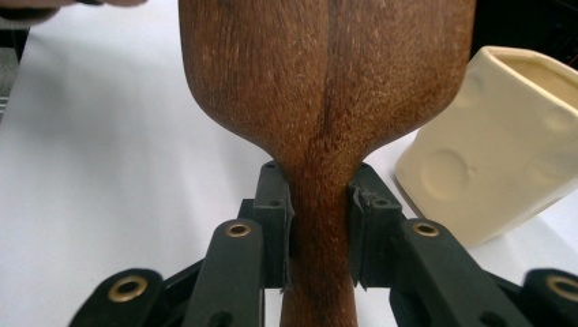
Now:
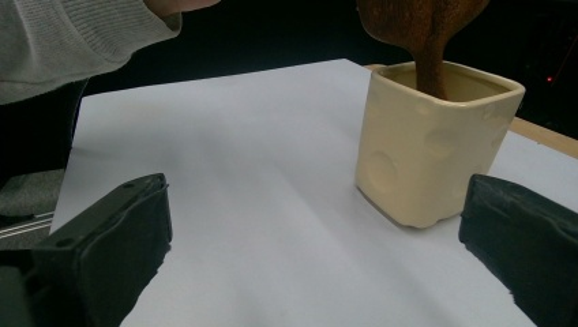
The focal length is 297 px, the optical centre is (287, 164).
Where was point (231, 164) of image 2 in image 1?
hidden
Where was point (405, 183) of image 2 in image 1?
[475, 198]
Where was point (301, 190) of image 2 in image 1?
hidden
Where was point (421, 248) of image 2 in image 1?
hidden
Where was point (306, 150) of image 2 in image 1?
hidden
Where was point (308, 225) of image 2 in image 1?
hidden
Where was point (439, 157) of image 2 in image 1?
[540, 183]
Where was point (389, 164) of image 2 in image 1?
[461, 169]
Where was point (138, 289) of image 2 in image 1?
on the gripper
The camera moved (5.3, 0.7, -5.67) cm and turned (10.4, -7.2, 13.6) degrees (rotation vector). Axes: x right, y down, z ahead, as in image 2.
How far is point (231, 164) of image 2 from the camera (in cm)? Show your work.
Same point in image 1: hidden, so can't triangulate
Depth by eye ≈ 31.4 cm
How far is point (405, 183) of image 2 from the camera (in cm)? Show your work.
Same point in image 1: (475, 198)
Lens distortion: small
With the camera's turn undone = (475, 198) rotated by (-10.4, 7.2, -13.6) degrees = (548, 203)
Parallax in x = 548 - 405 = 143 px
Pixels from centre = 548 - 287 = 261 px
Depth = (focal length · move right - pixels from centre · move ahead) / parallax = (297 · 5.3 - 261 · (-5.67)) / 143 = (1574.1 - (-1479.87)) / 143 = 3053.97 / 143 = 21.4 cm
